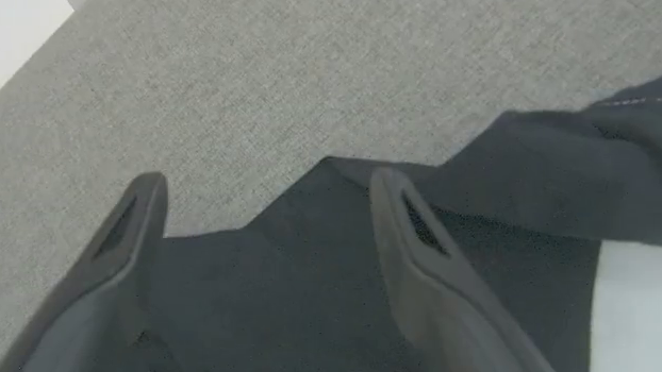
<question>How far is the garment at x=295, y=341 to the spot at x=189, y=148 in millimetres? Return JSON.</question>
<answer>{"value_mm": 98}</answer>
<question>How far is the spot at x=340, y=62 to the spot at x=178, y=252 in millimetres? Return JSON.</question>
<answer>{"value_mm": 108}</answer>
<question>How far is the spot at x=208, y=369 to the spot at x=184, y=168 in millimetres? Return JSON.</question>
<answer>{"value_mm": 87}</answer>
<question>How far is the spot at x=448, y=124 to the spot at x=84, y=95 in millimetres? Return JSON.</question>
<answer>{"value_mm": 187}</answer>
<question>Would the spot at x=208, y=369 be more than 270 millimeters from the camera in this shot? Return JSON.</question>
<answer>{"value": false}</answer>
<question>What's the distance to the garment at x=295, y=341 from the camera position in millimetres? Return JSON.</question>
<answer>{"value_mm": 202}</answer>
